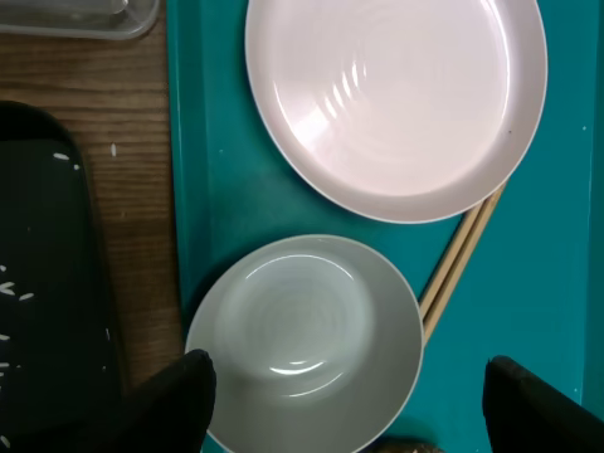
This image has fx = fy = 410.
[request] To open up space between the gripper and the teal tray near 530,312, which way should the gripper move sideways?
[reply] left
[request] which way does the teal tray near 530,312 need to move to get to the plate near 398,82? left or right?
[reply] left
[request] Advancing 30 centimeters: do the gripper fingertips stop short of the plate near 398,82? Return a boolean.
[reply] false
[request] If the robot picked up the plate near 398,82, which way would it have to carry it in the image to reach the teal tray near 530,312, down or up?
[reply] down
